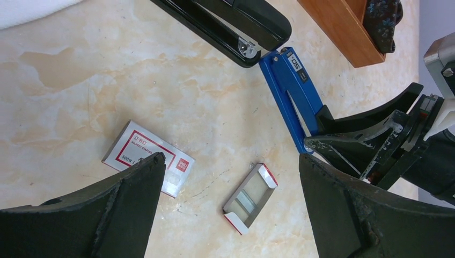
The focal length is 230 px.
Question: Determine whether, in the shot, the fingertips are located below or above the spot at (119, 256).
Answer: Above.

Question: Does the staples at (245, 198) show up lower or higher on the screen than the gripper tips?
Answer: Lower.

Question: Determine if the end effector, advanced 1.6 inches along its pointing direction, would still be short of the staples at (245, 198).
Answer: No.

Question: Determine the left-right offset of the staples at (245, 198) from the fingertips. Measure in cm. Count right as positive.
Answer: +1.6

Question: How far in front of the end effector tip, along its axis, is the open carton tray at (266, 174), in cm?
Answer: 5.4

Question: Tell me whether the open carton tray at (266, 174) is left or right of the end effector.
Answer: right

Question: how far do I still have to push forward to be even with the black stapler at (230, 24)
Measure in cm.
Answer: 12.6

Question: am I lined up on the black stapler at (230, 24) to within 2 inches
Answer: Yes.

